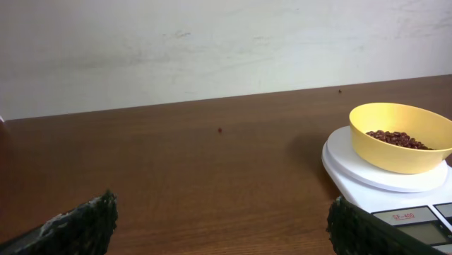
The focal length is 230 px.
I need to move sideways to line up with the bowl at column 390, row 117, and the move is 0.247 meters to the right.
The gap from the gripper tips to the scale at column 407, row 199 is around 0.277 meters.
